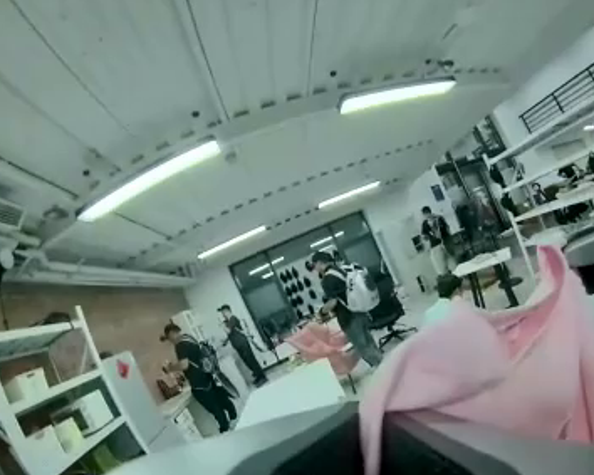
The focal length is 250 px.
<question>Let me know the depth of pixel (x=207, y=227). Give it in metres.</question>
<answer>4.14 m.</answer>
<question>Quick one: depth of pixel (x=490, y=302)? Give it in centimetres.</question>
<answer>282 cm.</answer>
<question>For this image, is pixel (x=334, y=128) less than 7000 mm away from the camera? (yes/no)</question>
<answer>Yes.</answer>
